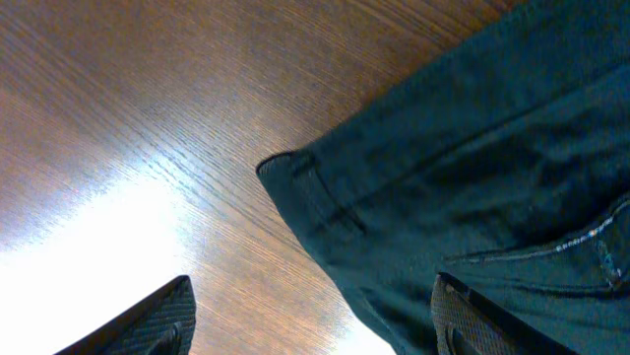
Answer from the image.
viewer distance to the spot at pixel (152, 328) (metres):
0.071
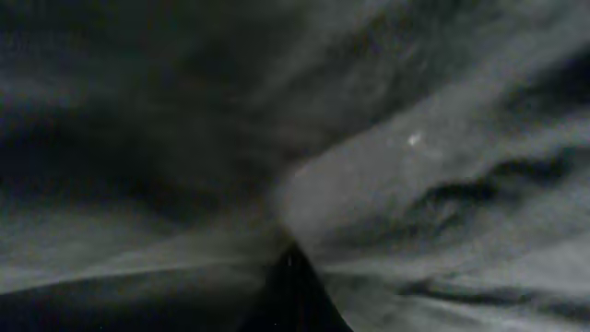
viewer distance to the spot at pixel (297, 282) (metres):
0.075
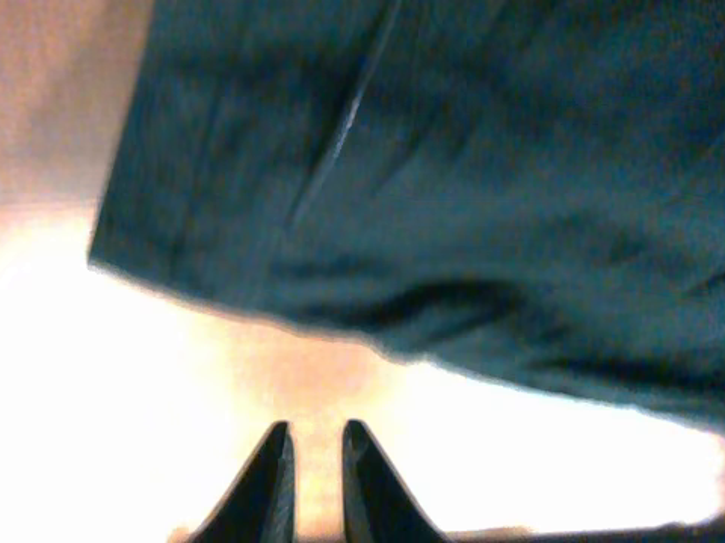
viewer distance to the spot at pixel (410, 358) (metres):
0.336
